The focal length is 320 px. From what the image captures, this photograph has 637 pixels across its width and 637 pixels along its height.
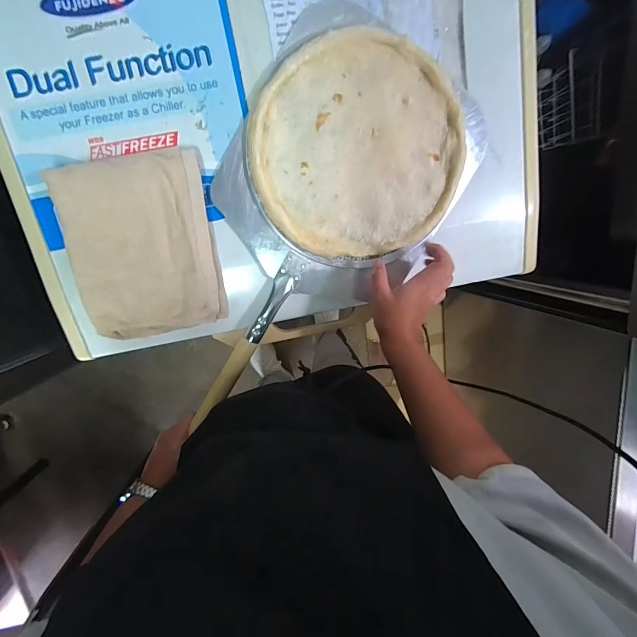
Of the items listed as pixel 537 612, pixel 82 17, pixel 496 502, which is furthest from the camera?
pixel 82 17

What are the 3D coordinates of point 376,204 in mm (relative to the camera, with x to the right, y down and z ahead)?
(81, -159, 451)

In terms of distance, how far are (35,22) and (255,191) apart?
312 mm

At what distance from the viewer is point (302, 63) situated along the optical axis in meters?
0.400

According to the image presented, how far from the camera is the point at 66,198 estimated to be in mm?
407

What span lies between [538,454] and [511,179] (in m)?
0.840

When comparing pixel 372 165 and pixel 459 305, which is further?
pixel 459 305

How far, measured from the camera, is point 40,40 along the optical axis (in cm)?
38.8

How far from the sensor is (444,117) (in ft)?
1.423

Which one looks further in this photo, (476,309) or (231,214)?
(476,309)

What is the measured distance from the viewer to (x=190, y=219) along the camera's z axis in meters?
0.420

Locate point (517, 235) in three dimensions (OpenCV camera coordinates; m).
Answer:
(0.306, -0.128, 0.497)

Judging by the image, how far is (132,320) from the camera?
455 mm

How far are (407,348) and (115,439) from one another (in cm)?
130.0

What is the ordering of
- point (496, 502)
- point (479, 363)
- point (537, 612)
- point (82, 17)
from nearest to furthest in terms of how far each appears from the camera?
point (537, 612) → point (496, 502) → point (82, 17) → point (479, 363)

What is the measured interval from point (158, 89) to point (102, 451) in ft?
4.276

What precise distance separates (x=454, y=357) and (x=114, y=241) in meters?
1.201

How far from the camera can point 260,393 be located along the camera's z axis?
15.85 inches

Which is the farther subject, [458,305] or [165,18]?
[458,305]

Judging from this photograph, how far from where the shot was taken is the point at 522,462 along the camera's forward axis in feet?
3.266

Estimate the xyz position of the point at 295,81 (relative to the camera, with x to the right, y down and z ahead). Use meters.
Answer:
(-0.029, -0.297, 0.406)

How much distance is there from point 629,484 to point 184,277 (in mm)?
733

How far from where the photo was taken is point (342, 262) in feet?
1.549
